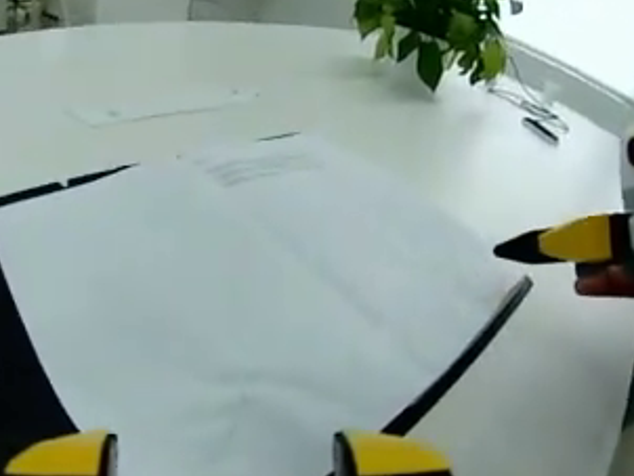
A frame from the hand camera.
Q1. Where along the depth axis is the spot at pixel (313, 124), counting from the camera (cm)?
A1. 57.9 cm.

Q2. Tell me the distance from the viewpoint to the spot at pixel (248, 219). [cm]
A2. 34.4 cm.

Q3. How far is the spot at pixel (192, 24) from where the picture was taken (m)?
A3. 1.057 m.

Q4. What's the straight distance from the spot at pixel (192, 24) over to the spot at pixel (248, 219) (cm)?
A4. 94.7 cm.

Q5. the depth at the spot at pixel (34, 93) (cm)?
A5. 48.3 cm.

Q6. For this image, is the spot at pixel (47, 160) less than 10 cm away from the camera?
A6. No.

